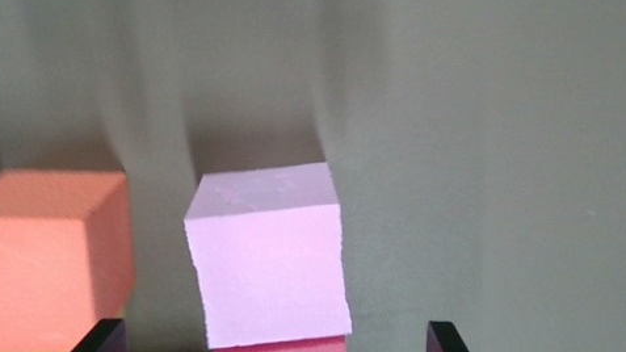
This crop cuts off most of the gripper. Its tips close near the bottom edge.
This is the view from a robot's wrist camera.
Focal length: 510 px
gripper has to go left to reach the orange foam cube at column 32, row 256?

Yes.

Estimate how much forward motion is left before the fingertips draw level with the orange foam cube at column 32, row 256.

3.8 cm.

